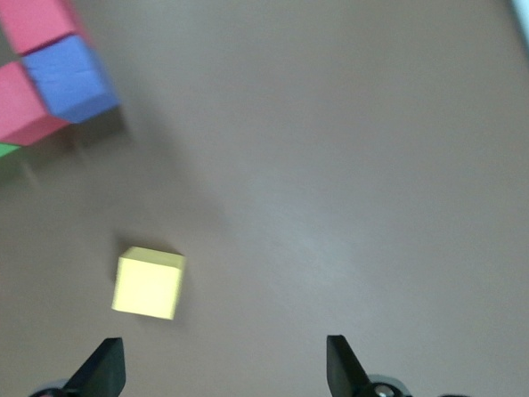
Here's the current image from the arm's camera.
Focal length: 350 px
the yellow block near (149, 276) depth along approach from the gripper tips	207 mm.
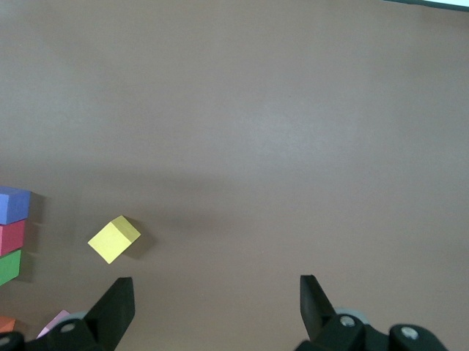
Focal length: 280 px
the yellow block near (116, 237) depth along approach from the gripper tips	375 mm.
